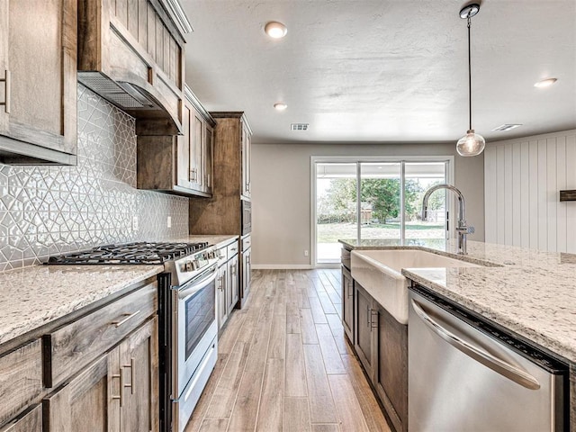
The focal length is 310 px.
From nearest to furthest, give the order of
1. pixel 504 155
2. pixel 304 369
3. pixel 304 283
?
pixel 304 369 < pixel 304 283 < pixel 504 155

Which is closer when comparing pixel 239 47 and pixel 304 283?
pixel 239 47

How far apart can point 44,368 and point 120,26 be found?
4.77ft

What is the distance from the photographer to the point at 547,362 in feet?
2.16

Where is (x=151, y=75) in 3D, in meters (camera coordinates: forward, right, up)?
(1.76, -0.79, 0.81)

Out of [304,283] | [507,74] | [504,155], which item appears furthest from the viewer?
[504,155]

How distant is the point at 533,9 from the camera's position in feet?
7.22

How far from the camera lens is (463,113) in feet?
14.9

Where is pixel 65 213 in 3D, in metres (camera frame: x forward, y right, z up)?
(1.67, -1.21, 0.01)

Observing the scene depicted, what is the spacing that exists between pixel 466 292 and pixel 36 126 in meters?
1.53

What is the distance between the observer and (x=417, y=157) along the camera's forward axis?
652 centimetres

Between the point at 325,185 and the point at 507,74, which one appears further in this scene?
the point at 325,185

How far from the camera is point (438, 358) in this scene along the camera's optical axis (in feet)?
3.51

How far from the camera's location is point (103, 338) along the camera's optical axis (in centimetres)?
101

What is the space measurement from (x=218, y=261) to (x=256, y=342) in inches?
34.0

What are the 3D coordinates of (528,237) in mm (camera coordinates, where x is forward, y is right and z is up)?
(5980, 4713, -414)

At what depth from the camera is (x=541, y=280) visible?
43.7 inches

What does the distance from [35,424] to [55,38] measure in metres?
1.27

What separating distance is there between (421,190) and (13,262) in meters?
6.67

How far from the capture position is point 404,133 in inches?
224

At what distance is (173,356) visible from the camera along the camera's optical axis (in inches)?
58.6

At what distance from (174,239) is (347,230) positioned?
14.0 feet
